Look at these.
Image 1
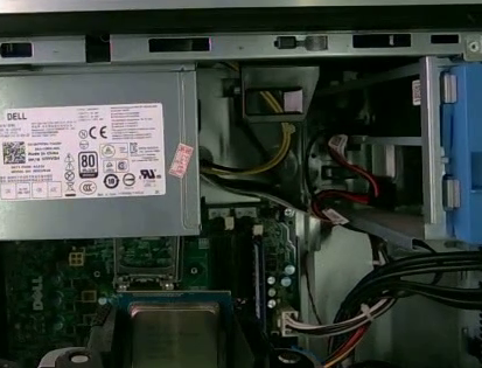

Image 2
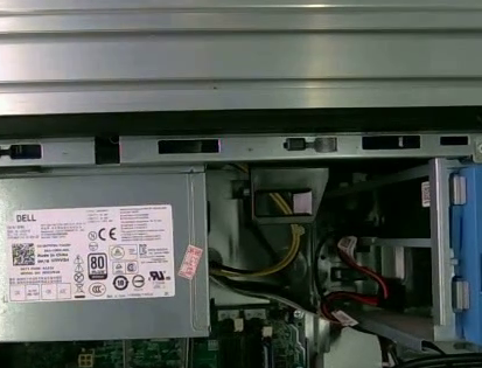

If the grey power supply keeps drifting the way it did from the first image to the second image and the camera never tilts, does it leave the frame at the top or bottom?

bottom

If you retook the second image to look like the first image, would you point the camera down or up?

down

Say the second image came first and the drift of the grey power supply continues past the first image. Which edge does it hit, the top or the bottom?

the top

